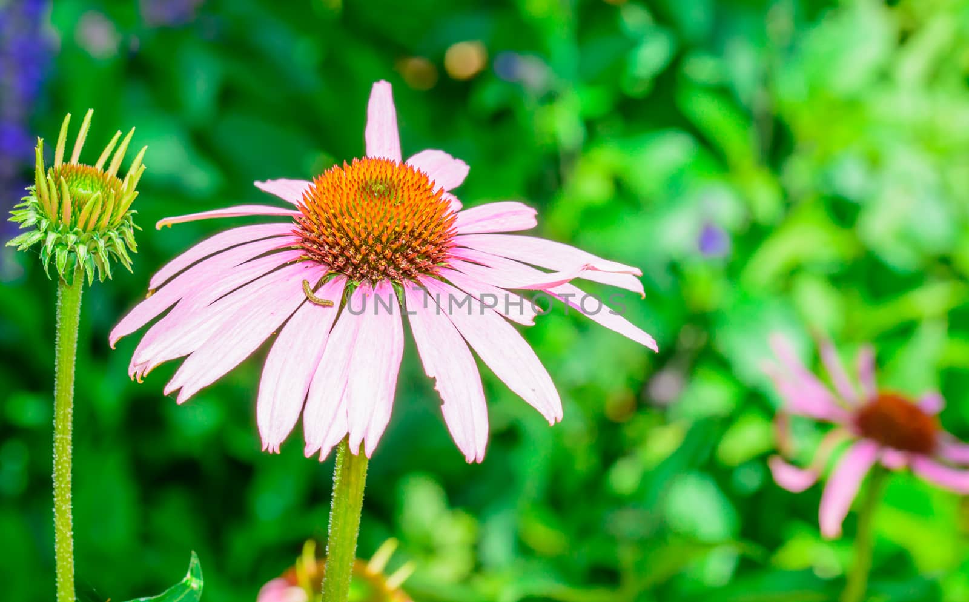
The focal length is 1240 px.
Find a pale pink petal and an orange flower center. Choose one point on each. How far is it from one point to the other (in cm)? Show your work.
Pale pink petal: pixel (553, 257), depth ≈ 23.8 cm
Orange flower center: pixel (376, 222), depth ≈ 25.6 cm
Difference in the image plane ≈ 3.7 cm
Depth difference = 25.6 - 23.8 = 1.8 cm
Total distance = √(difference in the image plane² + depth difference²) = √(3.7² + 1.8²) = 4.1 cm
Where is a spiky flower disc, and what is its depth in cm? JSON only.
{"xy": [80, 206], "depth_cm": 20.1}
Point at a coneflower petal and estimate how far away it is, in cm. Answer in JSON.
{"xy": [187, 286], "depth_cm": 21.8}
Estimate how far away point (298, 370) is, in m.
0.206
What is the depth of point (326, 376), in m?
0.207
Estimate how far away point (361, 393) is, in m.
0.202
